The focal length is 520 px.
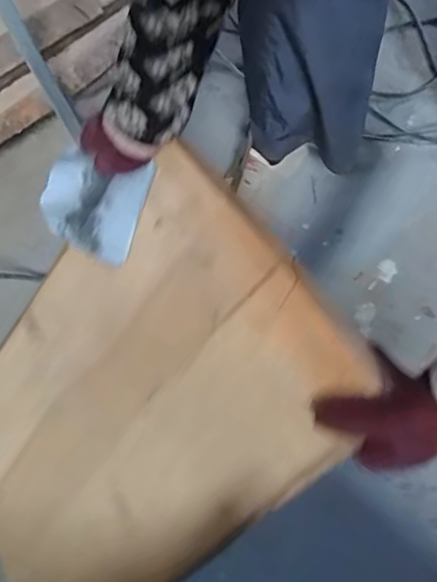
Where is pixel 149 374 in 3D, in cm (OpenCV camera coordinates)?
(-6.7, 8.2, 51.9)

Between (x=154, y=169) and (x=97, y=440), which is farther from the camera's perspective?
(x=97, y=440)

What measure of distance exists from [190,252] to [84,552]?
331mm

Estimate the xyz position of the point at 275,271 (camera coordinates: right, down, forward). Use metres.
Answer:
(0.049, -0.016, 0.431)

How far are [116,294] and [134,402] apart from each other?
0.366 feet

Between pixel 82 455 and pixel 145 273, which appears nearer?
pixel 145 273

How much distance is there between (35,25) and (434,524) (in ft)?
2.89

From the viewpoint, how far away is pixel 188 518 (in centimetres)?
46.8

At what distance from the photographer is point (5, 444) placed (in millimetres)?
662

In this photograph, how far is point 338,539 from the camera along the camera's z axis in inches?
26.94

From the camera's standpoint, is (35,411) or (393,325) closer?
(35,411)

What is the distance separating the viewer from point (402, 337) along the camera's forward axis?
29.67 inches

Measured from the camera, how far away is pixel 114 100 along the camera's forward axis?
17.97 inches

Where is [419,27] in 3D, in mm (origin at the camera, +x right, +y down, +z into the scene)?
(377, -493, 935)

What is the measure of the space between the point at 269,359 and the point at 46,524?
1.152ft

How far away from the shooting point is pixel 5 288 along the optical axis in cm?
86.3

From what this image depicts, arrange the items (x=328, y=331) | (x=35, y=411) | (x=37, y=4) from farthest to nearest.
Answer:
(x=37, y=4) > (x=35, y=411) > (x=328, y=331)

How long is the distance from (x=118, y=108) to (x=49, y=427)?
1.217ft

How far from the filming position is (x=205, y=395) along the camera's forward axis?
0.46m

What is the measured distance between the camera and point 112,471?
534mm

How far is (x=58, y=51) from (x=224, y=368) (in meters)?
0.62

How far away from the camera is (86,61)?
2.736ft

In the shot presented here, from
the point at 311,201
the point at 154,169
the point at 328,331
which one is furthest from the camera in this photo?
the point at 311,201
